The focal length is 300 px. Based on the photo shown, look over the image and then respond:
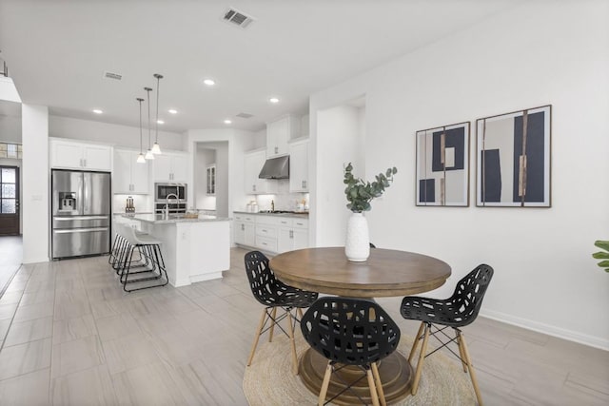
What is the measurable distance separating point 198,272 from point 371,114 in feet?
10.6

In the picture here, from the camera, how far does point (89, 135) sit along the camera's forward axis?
659cm

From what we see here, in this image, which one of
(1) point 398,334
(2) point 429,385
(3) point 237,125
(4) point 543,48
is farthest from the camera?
(3) point 237,125

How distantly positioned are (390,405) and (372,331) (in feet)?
2.24

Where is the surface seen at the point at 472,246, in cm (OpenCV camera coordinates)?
(172, 45, 303)

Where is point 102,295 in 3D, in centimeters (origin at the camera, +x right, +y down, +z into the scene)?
(-244, 111, 358)

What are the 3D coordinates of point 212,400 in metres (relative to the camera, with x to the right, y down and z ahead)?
(-0.53, 1.15, 1.72)

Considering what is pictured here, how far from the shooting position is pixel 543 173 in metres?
2.56

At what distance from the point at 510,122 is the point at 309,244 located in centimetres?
326

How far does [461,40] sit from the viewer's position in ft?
10.2

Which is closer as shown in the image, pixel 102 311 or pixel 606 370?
pixel 606 370

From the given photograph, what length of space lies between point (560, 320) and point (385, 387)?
1.85 metres

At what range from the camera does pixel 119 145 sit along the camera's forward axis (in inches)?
259

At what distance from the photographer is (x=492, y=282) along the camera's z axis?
2904 millimetres

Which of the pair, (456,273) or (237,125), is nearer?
(456,273)

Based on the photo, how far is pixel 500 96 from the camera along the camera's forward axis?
9.25 ft

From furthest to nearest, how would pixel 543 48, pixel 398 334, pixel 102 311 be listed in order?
pixel 102 311
pixel 543 48
pixel 398 334

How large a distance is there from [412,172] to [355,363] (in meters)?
2.65

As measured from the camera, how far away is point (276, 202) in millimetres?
6992

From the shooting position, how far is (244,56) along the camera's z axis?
3652mm

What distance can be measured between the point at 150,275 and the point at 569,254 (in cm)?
506

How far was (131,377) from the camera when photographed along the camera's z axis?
1934mm

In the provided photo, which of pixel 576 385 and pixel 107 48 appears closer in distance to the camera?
pixel 576 385
